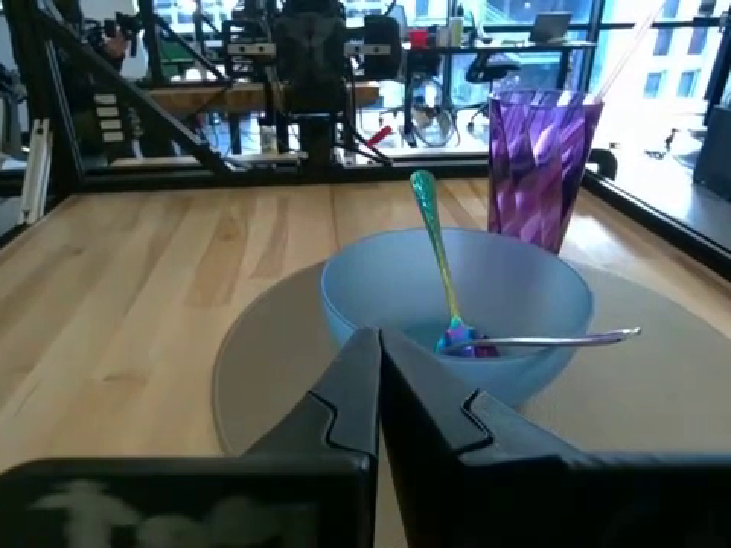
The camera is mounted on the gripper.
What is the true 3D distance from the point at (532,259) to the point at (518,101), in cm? Just about 15.7 cm.
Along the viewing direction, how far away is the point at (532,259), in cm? 35.6 cm or so.
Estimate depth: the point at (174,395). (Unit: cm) I'd say 32.0 cm.
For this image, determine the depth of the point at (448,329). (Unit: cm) Its depth is about 36.2 cm.
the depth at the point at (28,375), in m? Approximately 0.335 m.
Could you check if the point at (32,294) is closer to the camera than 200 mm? No.
